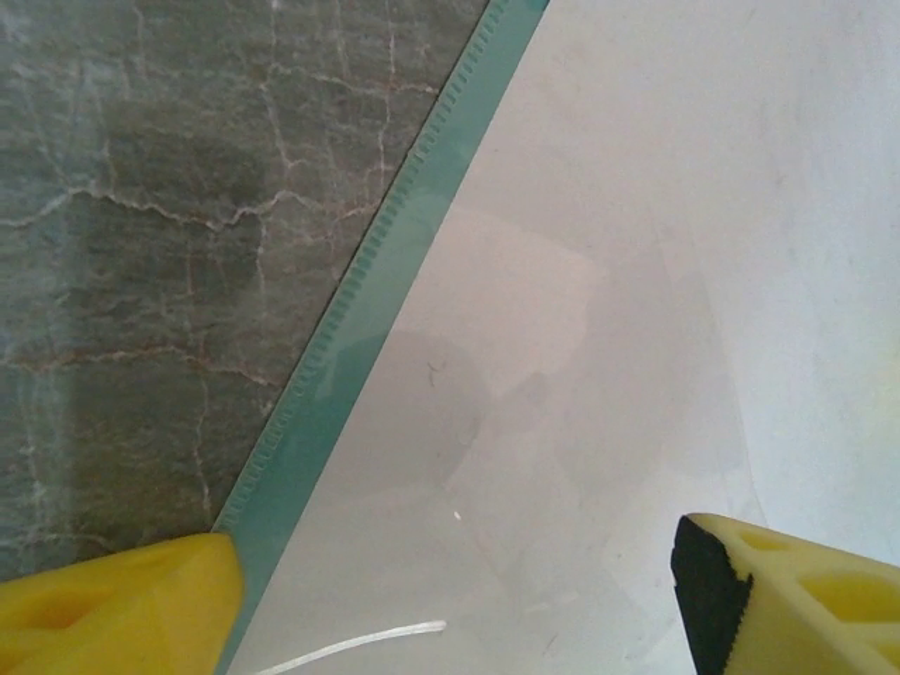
- Up or down in image to aim the gripper at the paper at (633, 253): Up.
- jaw tips to the paper at (633, 253) forward along the gripper's pointing direction: 1.9 inches.
- the paper at (633, 253) sideways distance from gripper: 1.6 inches to the right.
